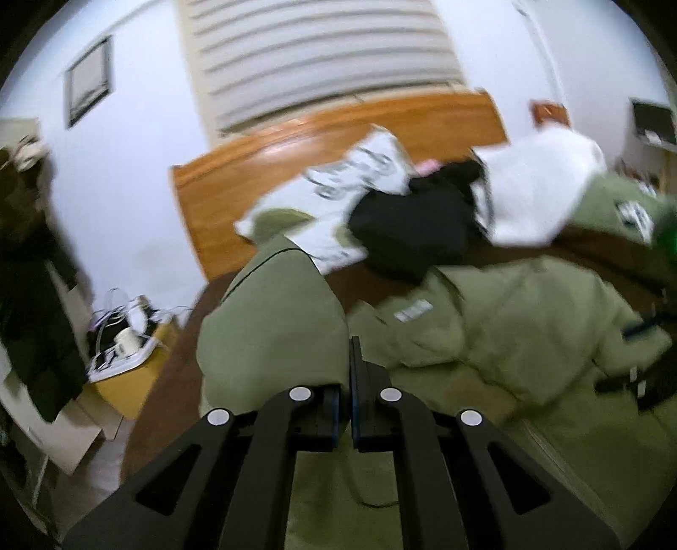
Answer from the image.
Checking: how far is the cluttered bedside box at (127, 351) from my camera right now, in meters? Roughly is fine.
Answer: It's roughly 0.74m from the lens.
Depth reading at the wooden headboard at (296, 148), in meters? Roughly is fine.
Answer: Estimated at 0.83m.
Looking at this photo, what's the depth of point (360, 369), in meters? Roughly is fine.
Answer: Looks like 0.09m.
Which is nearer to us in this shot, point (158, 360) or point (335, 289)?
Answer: Point (335, 289) is the nearer one.
